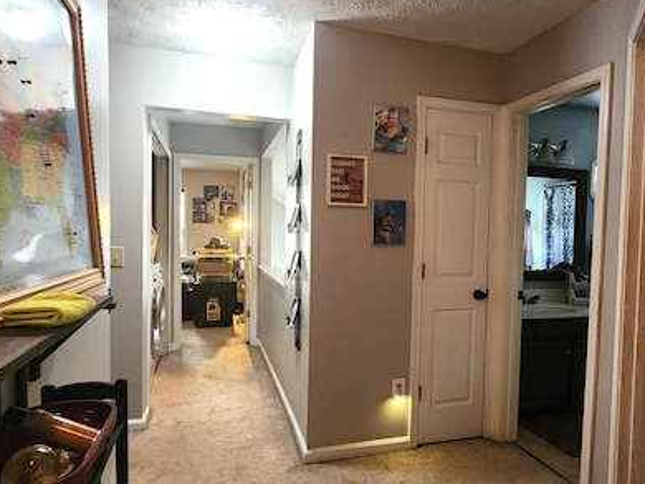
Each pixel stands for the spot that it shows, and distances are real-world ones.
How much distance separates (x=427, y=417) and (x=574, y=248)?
1880mm

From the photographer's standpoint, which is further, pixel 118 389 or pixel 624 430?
pixel 624 430

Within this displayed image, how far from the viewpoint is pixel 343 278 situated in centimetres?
225

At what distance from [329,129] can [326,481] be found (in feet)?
6.24

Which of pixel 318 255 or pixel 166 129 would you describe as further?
pixel 166 129

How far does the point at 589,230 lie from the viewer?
122 inches

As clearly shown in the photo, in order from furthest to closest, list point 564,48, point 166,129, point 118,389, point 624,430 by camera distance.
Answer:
point 166,129
point 564,48
point 624,430
point 118,389

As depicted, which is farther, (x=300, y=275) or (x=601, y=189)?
(x=300, y=275)

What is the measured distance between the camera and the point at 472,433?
250 centimetres

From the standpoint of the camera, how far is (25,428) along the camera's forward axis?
0.83 m

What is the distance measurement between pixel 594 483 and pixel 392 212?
5.41ft

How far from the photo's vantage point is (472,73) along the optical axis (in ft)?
7.97

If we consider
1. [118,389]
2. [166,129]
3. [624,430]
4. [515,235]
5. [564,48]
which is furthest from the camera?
[166,129]

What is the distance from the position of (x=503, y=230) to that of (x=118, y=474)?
228 centimetres

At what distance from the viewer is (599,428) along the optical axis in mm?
1751

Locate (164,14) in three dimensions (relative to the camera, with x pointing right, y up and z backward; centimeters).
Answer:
(-83, 120, -214)

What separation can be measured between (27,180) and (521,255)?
248cm

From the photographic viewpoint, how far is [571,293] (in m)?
3.00

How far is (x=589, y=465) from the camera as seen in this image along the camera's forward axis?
1813 mm

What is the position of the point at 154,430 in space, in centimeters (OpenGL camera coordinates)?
(-109, -123, -259)

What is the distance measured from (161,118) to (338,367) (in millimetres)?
2544

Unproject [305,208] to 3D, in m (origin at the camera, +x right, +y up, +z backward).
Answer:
(-0.10, 0.19, -2.35)

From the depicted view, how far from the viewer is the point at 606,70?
5.75ft
